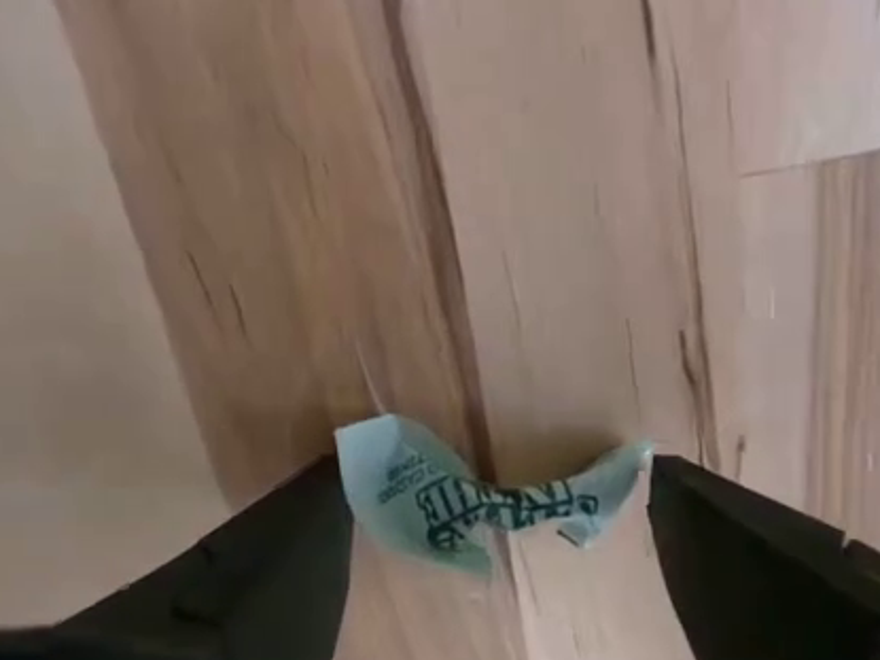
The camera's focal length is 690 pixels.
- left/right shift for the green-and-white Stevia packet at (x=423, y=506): left 0.014 meters
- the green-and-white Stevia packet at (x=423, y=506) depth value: 0.105 meters
